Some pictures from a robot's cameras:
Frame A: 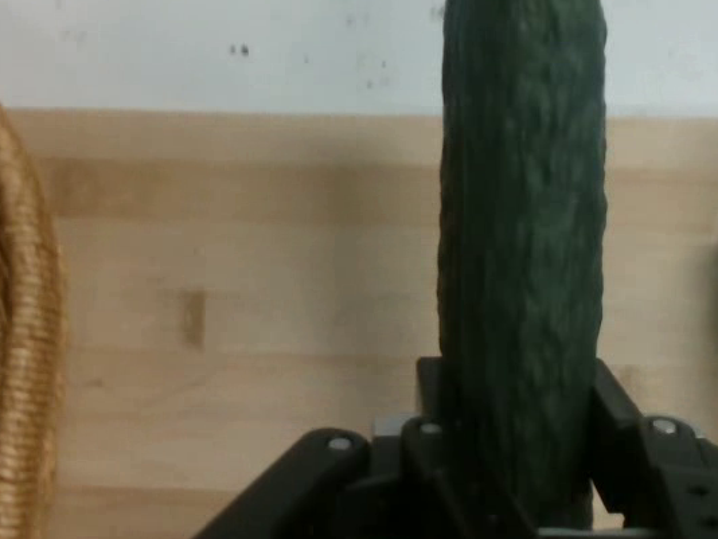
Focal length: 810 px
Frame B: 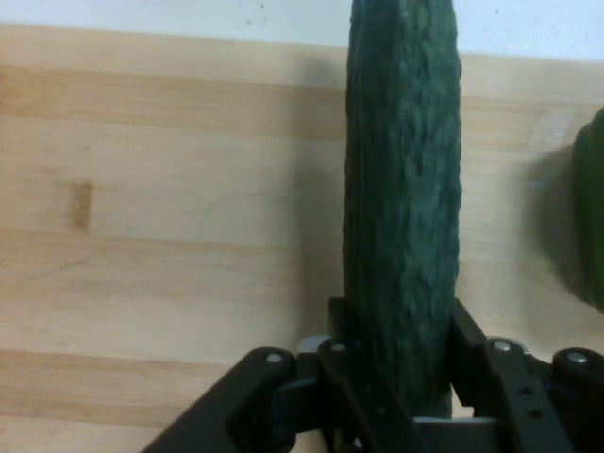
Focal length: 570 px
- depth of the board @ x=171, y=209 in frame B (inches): 9
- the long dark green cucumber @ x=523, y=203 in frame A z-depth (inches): 6
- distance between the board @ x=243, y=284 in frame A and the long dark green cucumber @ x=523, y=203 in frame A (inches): 7
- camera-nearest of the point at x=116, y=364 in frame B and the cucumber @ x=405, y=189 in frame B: cucumber @ x=405, y=189 in frame B
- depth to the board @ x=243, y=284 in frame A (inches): 12
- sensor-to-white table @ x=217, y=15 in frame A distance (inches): 13
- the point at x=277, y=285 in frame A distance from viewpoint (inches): 12
